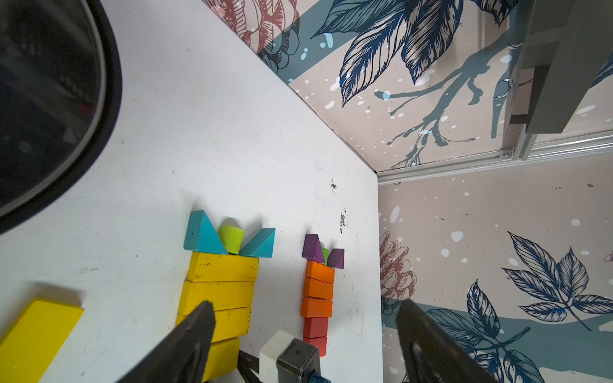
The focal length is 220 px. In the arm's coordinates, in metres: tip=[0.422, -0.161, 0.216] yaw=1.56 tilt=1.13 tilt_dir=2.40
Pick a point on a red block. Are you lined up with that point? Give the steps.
Red block: at (316, 325)
Spot straight below the gripper: (135, 278)
Error right in the picture ~ 0.292 m
Error up in the picture ~ -0.101 m
Picture right, in the arm's axes = (cos(yaw), sin(yaw)) = (cos(1.56), sin(1.56)) = (0.011, 1.000)
Picture up, in the arm's axes = (-sin(yaw), cos(yaw)) = (-1.000, 0.011)
Move = error right * picture right + error up * picture up = 0.292 * (0.011, 1.000) + (-0.101) * (-1.000, 0.011) = (0.104, 0.291) m
Goal = tip + move = (0.422, -0.161) + (0.104, 0.291) = (0.526, 0.130) m
Distance to move = sqrt(0.104**2 + 0.291**2) = 0.309 m
Lined up (within 0.02 m)? 0.309 >= 0.02, so no
